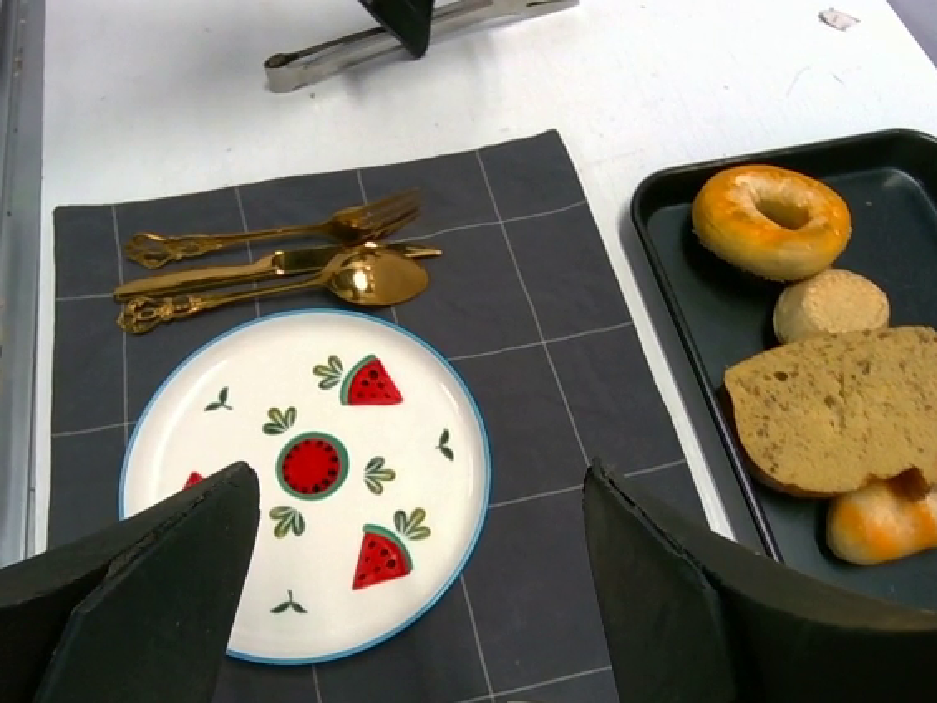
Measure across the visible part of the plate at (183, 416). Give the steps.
Actual span ≈ 20.4 cm
Opposite edges: (208, 343), (422, 614)
Span in the image = sqrt((422 - 208)^2 + (614 - 343)^2) = 345 px
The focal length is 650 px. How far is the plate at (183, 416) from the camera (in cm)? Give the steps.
Depth = focal length * actual span / span in the image = 650 * 20.4 / 345 = 38.4 cm
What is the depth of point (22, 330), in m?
0.423
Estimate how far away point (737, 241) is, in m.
0.399
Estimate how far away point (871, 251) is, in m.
0.443
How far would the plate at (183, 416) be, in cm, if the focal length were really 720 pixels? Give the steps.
Depth = focal length * actual span / span in the image = 720 * 20.4 / 345 = 42.6 cm
